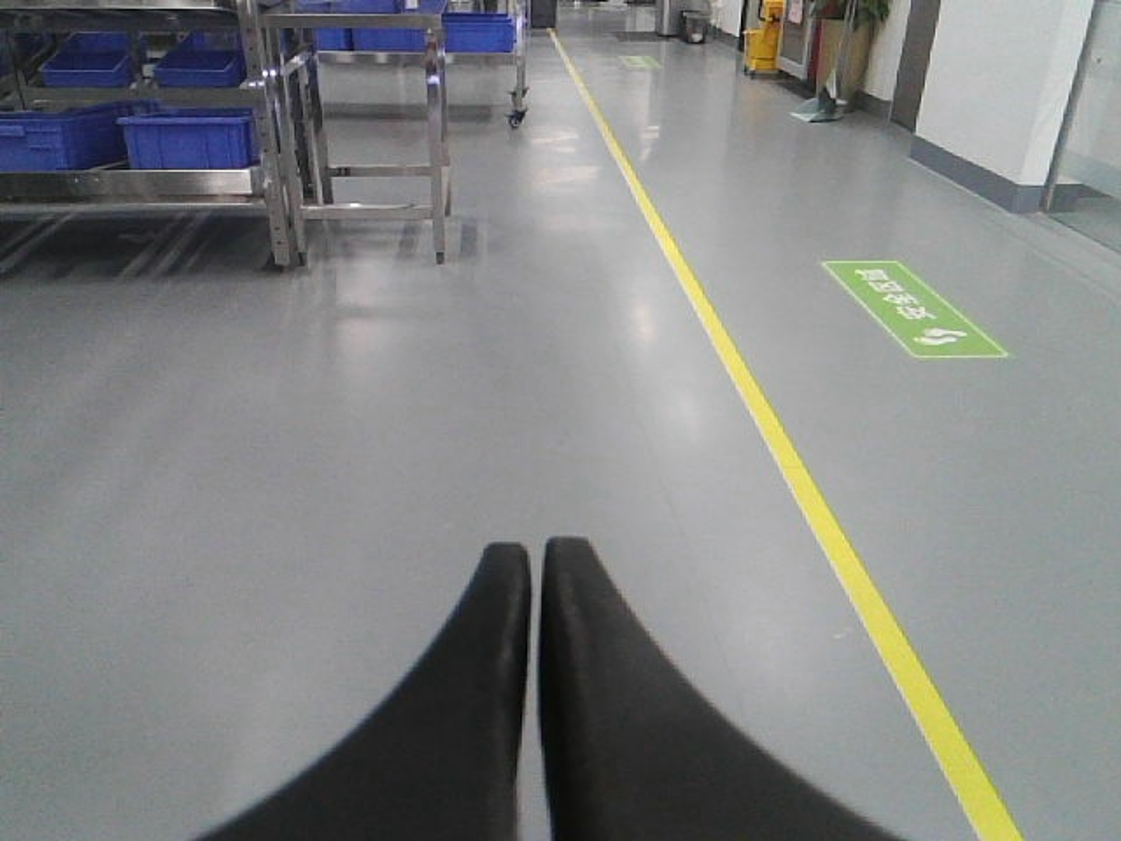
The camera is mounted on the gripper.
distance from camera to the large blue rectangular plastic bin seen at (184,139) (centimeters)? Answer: 256.5 centimeters
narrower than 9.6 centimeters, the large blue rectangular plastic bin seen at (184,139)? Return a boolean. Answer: false
